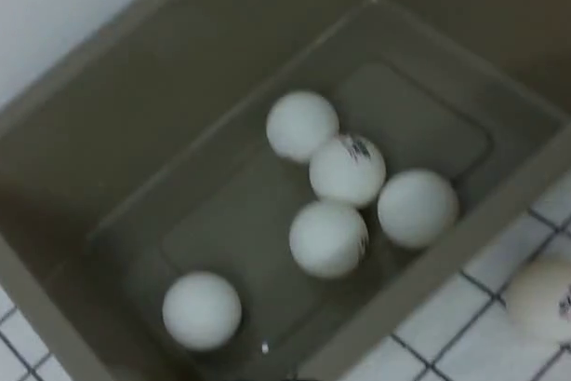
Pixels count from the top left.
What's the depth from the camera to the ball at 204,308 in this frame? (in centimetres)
The camera is 40.9 cm from the ball at 204,308.
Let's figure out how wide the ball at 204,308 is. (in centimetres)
I'd say 3.9 cm.
